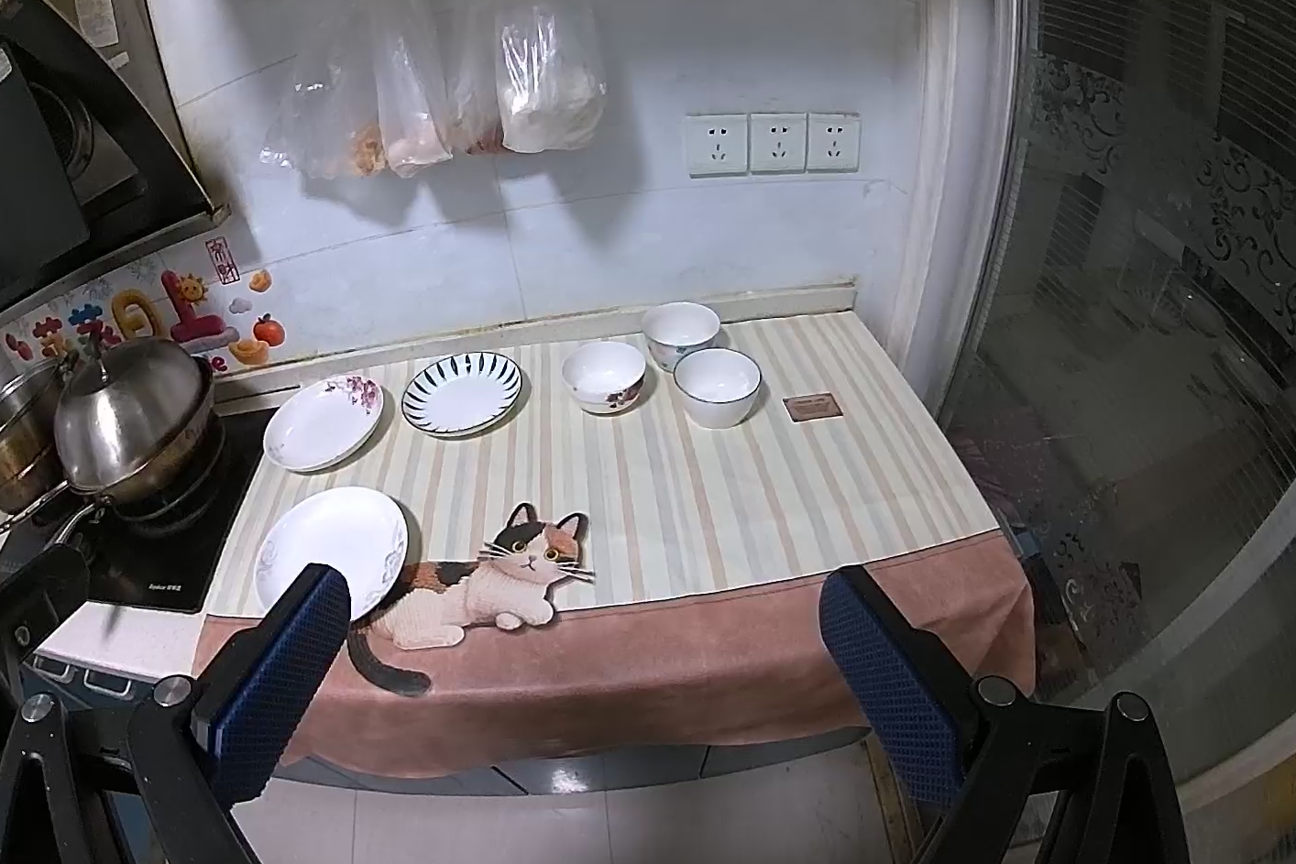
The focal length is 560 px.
On screen, relative to the plain bowl @ <717, 385>, is the white plate @ <333, 549> up or down?
down
If the camera stays put, does the flowered plate @ <323, 422> need to go right or left to end up horizontally centred?
right
For the white plate @ <333, 549>, the stationary target, which direction must the plain bowl @ <717, 385> be moved horizontally in the image?
left
Pretend the robot grabs the plain bowl @ <717, 385> and brings it to the blue-striped plate @ <461, 392>. Does the gripper carry it left or right in the frame?
left
is a 10 centimetres opening between the fingers wide enough for the blue-striped plate @ <461, 392>? (Y/N)
N
From the camera's view, compared with the flowered bowl @ <603, 375>, is the white plate @ <333, 549> right or left?
left
